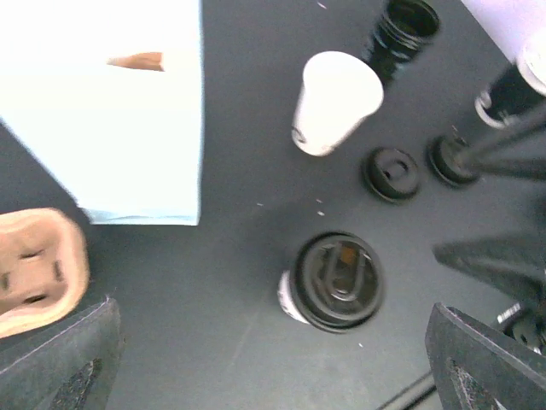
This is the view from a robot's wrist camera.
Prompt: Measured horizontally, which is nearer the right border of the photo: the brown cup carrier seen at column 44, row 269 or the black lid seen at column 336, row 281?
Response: The black lid.

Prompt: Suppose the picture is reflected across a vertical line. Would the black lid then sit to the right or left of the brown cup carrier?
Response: Left.

